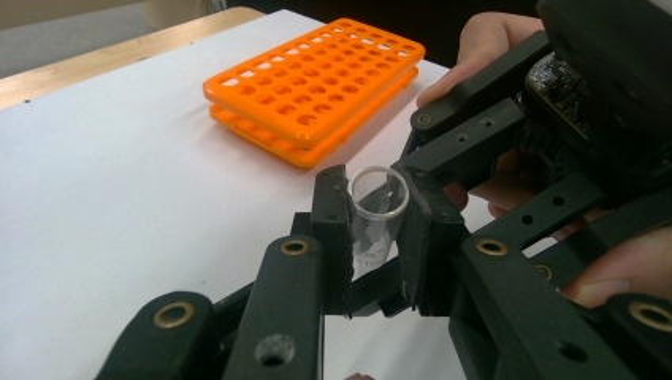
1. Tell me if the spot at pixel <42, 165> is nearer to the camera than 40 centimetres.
yes
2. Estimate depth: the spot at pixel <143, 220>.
approximately 25.3 centimetres
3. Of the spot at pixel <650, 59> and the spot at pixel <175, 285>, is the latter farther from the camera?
yes
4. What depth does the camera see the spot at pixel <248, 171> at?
approximately 30.1 centimetres
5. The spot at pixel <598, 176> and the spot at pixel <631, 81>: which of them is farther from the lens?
the spot at pixel <598, 176>
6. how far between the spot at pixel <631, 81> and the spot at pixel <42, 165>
approximately 36.8 centimetres
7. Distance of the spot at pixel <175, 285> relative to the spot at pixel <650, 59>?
approximately 24.3 centimetres
